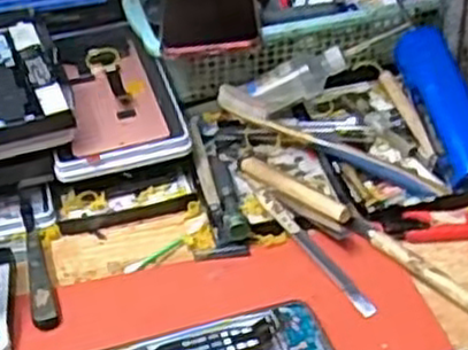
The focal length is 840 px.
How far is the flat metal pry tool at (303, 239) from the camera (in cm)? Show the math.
Opposite edges: (246, 179), (373, 316)
Physical span parallel to the image plane: about 12.7 cm
Apparent span = sqrt((373 - 246)^2 + (316 - 179)^2) = 187 px
Depth = focal length * physical span / apparent span = 840 * 12.7 / 187 = 57.0 cm
